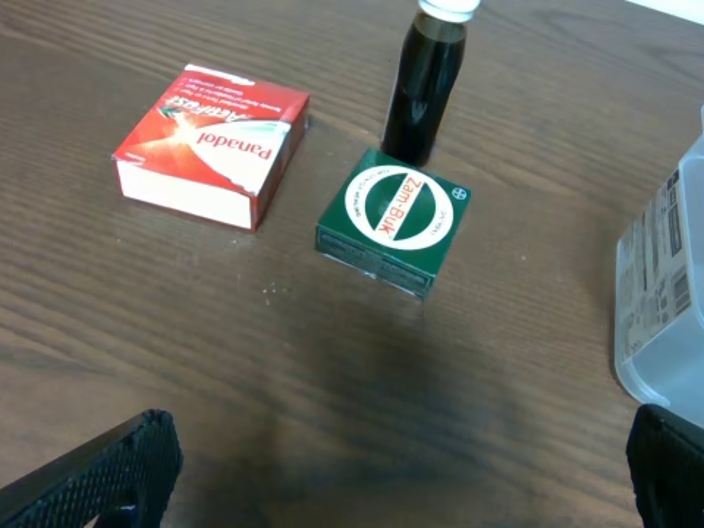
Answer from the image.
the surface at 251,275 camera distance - 237 millimetres
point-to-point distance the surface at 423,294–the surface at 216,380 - 103 millimetres
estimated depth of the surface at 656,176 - 323 millimetres
